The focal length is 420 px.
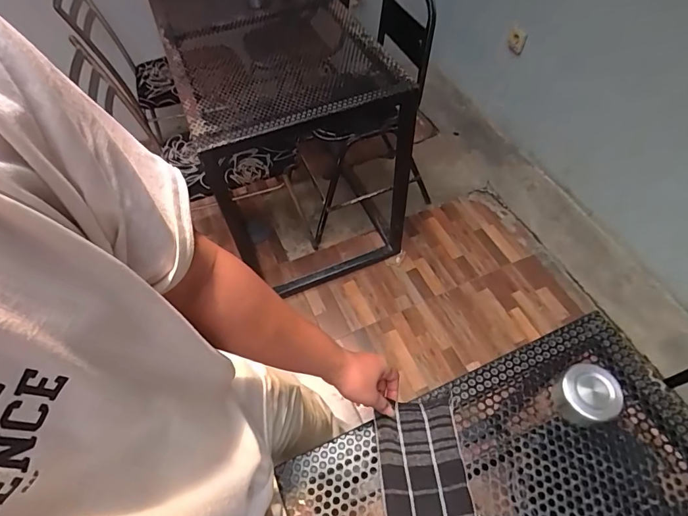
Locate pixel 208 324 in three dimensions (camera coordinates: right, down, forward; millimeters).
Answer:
(-130, 63, 396)

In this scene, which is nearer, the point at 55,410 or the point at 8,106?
the point at 8,106

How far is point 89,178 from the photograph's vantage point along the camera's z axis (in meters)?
0.24

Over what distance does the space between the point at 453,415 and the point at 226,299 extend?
40.7cm

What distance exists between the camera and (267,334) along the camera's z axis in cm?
44.7

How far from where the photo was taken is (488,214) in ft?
5.69

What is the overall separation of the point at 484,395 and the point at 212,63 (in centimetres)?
147.9

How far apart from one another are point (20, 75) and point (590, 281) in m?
1.80

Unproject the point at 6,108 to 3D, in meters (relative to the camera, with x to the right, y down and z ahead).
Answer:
(-0.156, -0.069, 0.192)

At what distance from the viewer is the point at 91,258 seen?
0.23 meters

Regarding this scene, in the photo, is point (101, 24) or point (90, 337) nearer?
point (90, 337)

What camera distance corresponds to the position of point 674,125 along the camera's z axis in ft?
5.02

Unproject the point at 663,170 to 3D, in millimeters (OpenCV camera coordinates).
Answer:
(1240, -341, 1619)

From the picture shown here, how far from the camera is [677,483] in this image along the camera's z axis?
566 millimetres

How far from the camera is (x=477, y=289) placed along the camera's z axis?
5.125 ft

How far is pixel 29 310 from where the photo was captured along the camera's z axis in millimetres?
197

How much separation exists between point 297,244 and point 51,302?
149.3 cm

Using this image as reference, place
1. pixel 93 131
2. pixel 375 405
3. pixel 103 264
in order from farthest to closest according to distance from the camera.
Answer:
pixel 375 405, pixel 93 131, pixel 103 264

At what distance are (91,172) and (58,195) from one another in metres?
0.02

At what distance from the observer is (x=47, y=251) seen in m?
0.21

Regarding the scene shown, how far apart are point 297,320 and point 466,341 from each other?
1.09m

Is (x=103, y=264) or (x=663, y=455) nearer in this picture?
(x=103, y=264)

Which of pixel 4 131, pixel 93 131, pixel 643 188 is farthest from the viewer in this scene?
pixel 643 188
